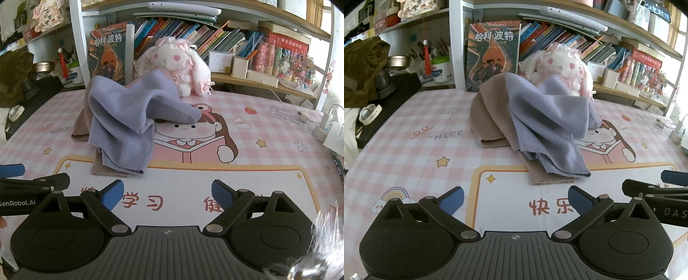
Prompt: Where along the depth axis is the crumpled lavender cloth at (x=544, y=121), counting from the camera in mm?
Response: Looking through the camera, the crumpled lavender cloth at (x=544, y=121) is about 270 millimetres away.

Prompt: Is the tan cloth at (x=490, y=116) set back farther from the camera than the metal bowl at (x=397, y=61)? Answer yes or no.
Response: No

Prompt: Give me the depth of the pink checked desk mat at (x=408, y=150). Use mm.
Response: The distance from the camera to the pink checked desk mat at (x=408, y=150) is 281 millimetres.

